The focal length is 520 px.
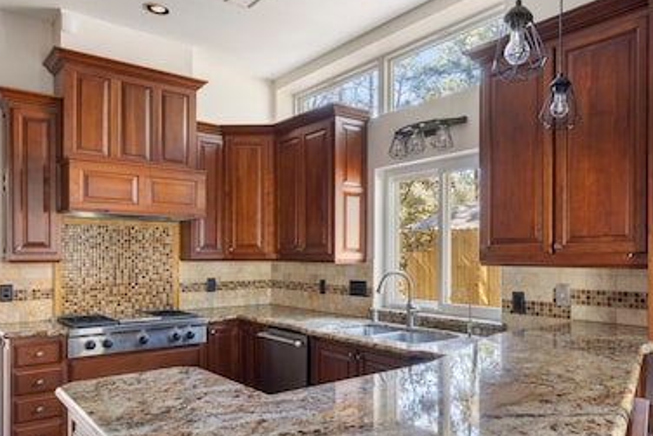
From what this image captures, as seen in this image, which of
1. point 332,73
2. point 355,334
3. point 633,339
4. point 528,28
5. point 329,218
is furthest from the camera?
point 332,73

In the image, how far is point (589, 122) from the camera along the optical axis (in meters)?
2.26

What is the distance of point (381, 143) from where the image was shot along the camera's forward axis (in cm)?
397

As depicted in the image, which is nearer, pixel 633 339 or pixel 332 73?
pixel 633 339

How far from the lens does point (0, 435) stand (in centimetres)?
389

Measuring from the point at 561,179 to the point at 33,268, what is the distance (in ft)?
12.0

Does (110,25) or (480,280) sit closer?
(480,280)

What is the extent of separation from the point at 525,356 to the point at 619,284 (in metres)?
1.04

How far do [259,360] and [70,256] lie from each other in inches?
64.0

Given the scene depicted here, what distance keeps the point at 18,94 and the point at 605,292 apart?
390 cm

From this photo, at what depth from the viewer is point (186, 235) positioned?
4596mm

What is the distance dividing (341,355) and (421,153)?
1451 mm

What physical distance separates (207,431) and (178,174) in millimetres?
3131

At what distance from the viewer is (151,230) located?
458 cm

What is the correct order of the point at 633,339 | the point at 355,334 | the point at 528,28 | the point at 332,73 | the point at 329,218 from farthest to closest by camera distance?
1. the point at 332,73
2. the point at 329,218
3. the point at 355,334
4. the point at 633,339
5. the point at 528,28

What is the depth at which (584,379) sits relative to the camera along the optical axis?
1.42 meters

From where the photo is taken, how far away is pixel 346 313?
13.6 ft

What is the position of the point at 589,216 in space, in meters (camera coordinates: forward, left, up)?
(2.24, -1.19, 0.01)

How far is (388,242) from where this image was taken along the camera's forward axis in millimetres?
3974

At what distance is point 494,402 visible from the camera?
1.22 metres

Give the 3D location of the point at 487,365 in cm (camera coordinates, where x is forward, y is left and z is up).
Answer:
(167, -53, -49)

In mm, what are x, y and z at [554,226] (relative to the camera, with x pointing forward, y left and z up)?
(2372, -1088, -42)

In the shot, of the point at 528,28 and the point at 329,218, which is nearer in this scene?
the point at 528,28
